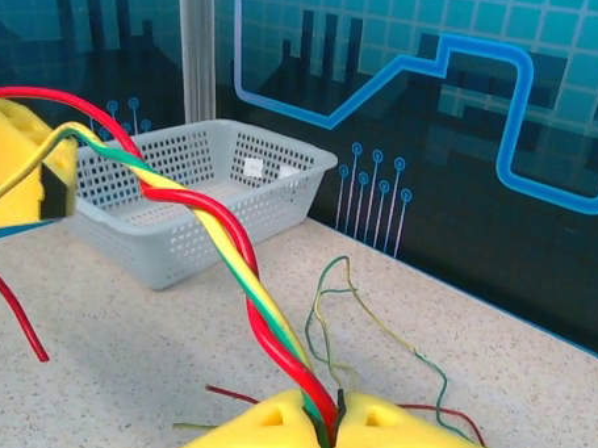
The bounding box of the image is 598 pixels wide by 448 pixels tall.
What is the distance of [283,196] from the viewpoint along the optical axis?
685 mm

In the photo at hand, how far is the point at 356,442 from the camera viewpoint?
0.072 metres

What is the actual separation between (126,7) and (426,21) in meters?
0.457

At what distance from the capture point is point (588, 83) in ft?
1.634

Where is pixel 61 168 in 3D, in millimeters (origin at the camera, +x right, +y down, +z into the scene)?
(-91, -21, 202)

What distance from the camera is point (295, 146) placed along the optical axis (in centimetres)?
79.2

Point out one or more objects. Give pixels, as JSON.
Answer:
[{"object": "cables", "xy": [245, 263]}]

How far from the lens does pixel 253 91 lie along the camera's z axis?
847 millimetres

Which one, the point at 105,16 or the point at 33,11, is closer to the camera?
the point at 33,11

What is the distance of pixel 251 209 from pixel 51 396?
0.297 metres

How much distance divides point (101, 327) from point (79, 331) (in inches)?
0.85

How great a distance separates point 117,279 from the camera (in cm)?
62.4

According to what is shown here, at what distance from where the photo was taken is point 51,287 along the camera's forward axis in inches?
23.77

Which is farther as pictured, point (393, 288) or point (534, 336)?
point (393, 288)

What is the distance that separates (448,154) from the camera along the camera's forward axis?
629 mm

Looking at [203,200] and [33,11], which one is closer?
[203,200]

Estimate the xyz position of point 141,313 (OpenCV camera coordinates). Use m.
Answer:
(-0.171, 0.098, 0.567)

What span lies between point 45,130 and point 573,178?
0.506 metres
